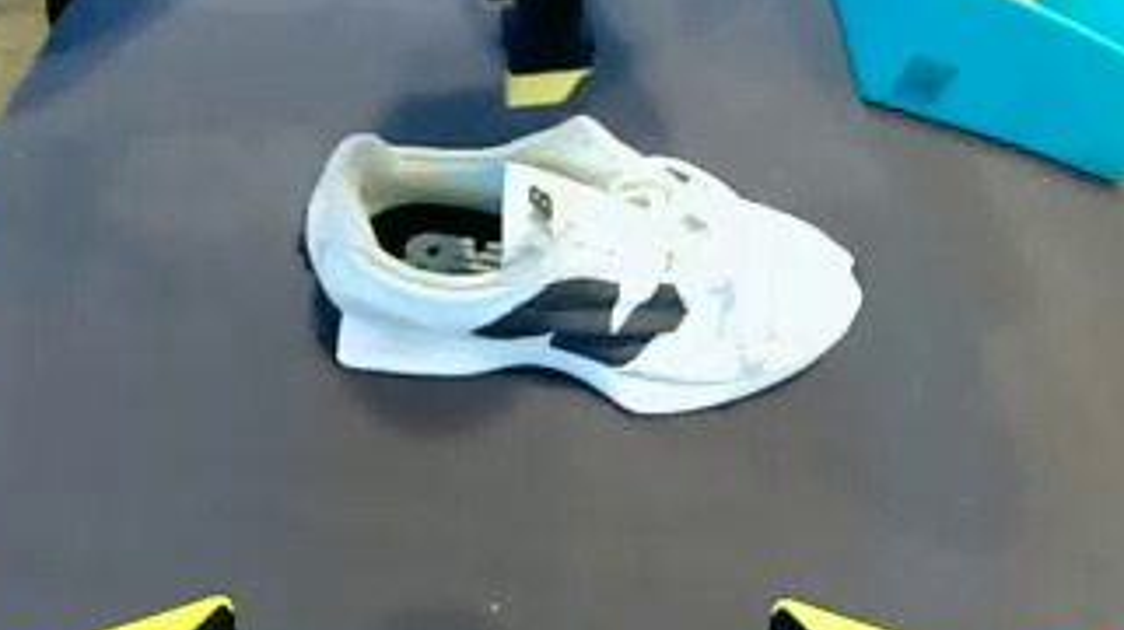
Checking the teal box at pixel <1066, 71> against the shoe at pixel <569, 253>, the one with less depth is the shoe.
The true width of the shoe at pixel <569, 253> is 121 millimetres.
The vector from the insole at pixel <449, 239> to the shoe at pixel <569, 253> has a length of 87 millimetres.
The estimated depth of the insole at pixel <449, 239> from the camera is 369 millimetres.
